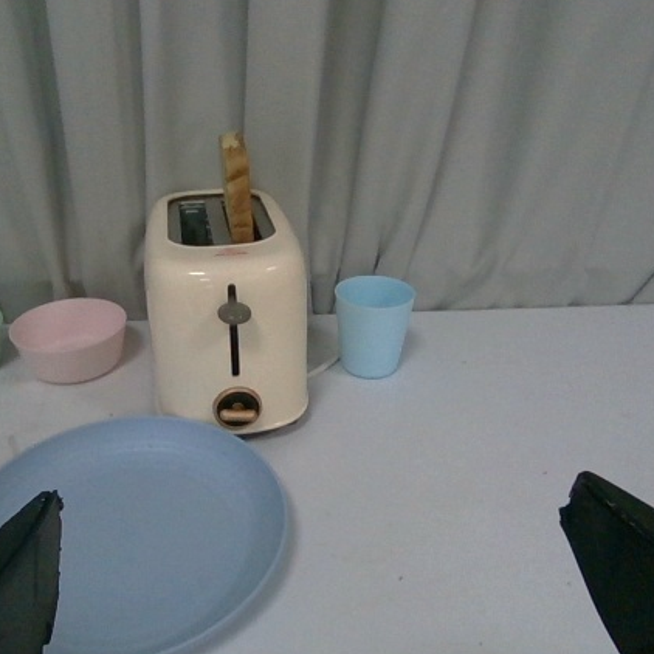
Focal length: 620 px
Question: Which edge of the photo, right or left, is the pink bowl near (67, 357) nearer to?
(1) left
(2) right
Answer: (1)

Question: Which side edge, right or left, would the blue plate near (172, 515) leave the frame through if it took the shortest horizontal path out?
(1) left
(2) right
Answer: (1)

